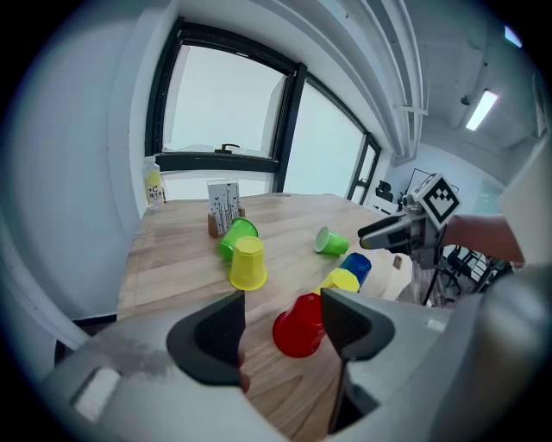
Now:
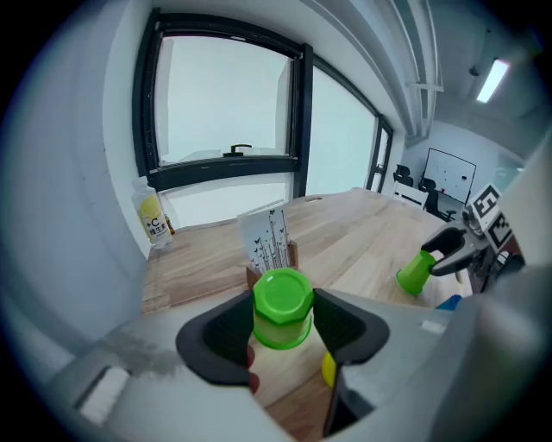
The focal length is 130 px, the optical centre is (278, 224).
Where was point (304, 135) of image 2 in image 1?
[286, 142]
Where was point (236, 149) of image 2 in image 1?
[226, 147]
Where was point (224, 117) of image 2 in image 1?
[220, 120]
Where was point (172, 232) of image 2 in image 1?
[165, 201]
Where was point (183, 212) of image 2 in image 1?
[174, 193]
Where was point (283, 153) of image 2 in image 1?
[266, 156]
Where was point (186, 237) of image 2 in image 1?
[175, 205]
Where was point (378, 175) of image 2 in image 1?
[360, 189]
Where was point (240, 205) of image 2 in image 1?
hidden
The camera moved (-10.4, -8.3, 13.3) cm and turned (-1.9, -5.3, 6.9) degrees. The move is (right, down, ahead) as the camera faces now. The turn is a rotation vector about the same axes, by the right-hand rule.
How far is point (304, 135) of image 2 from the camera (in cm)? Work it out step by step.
Match in image 1: (286, 142)
Lens distortion: too large to triangulate
Depth by eye ≈ 74.6 cm
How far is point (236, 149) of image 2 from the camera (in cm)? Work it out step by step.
Match in image 1: (226, 147)
Lens distortion: too large to triangulate
Depth by eye ≈ 66.0 cm
